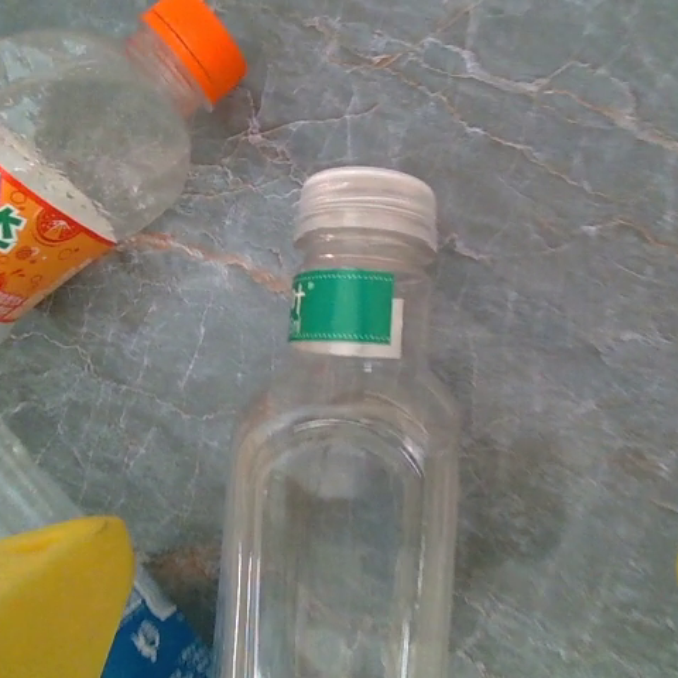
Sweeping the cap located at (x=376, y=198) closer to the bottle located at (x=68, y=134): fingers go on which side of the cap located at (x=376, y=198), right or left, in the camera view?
Right.
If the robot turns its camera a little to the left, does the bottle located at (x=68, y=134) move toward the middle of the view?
Yes.
